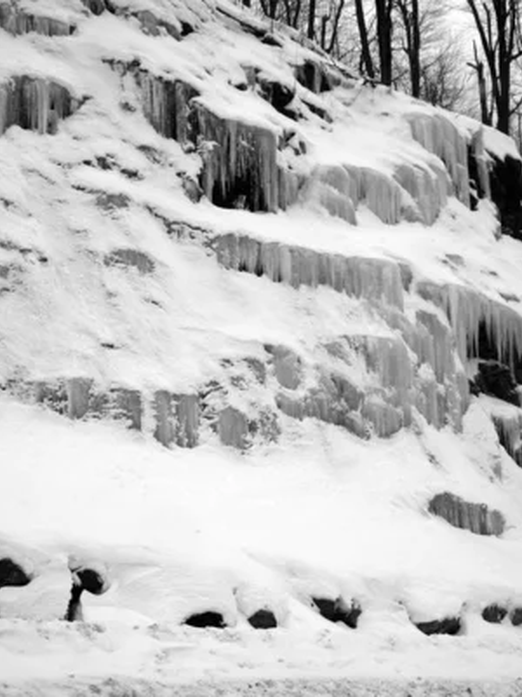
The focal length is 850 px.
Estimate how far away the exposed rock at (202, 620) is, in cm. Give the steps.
Edges: (183, 621), (224, 621)
Physical size ≈ 36.6 cm
Size in pixels = 224 - 183 = 41 px
Depth = focal length × physical size / size in pixels = 850 × 36.6 / 41 = 758.8 cm
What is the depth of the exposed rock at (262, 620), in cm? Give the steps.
Edges: (247, 619), (276, 619)
Physical size ≈ 27.3 cm
Size in pixels = 276 - 247 = 29 px
Depth = focal length × physical size / size in pixels = 850 × 27.3 / 29 = 800.2 cm
